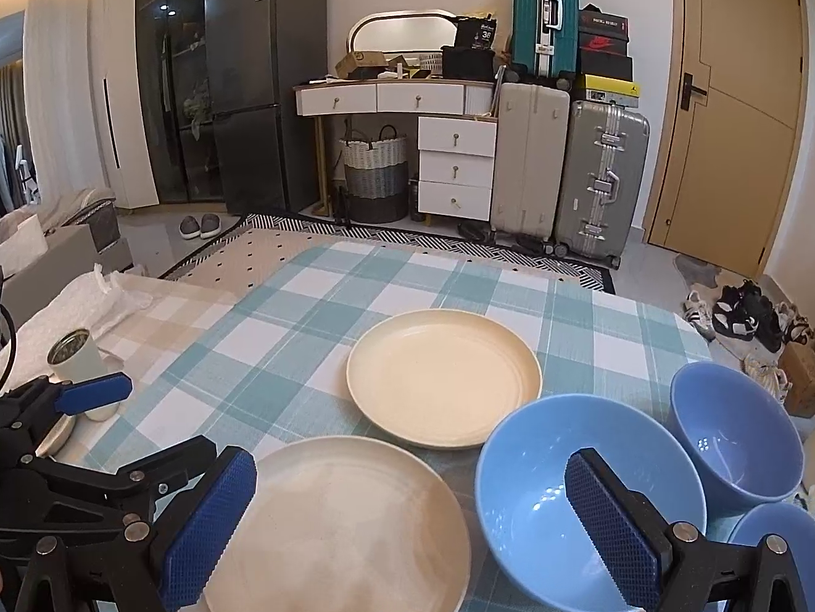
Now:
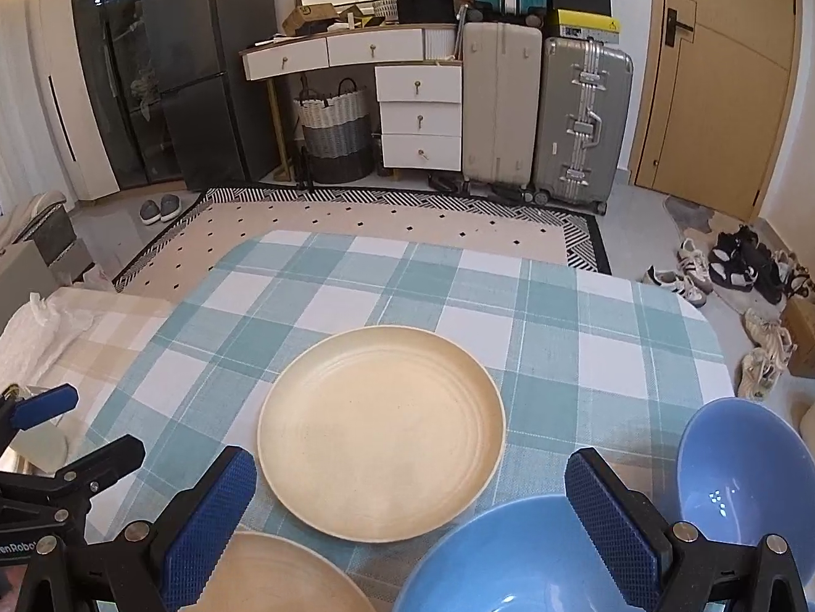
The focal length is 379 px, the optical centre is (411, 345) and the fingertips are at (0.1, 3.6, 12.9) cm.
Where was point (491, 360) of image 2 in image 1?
[528, 342]
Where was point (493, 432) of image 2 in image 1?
[531, 389]
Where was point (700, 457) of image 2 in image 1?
[691, 405]
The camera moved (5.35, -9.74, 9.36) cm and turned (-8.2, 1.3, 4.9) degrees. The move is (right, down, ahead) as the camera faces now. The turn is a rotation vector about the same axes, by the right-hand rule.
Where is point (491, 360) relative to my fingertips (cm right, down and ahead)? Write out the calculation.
Same point in image 1: (528, 342)
Lens distortion: small
Corrected for the turn = (528, 342) rotated by (8.2, -1.3, -4.9) degrees = (517, 278)
Parallax in y = 278 - 360 = -82 px
Pixels from centre = 278 - 345 = -67 px
Depth = (focal length × move down - pixels from centre × move ahead) / parallax = (379 × (-9.74) - (-67) × 9.36) / (-82) = (-3691.46 - (-627.12)) / (-82) = -3064.34 / (-82) = 37.4 cm
Right of the camera = (x - centre x) × depth / focal length = (491 - 411) × 37.4 / 379 = 7.9 cm
Down from the camera = (y - centre y) × depth / focal length = (360 - 345) × 37.4 / 379 = 1.5 cm
Offset = (right, down, depth) - fingertips = (7.9, 1.5, 37.4) - (0.1, 3.6, 12.9) = (7.8, -2.1, 24.5) cm
Between the fingers? no
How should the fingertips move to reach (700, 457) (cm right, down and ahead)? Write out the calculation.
Same point in image 1: (691, 405)
Lens distortion: too large to triangulate
Depth by eye ≈ 23.0 cm
Right of the camera ≈ 23.4 cm
Down from the camera ≈ 9.0 cm
Offset = (right, down, depth) - fingertips = (23.4, 9.0, 23.0) - (0.1, 3.6, 12.9) = (23.3, 5.4, 10.1) cm
Between the fingers? no
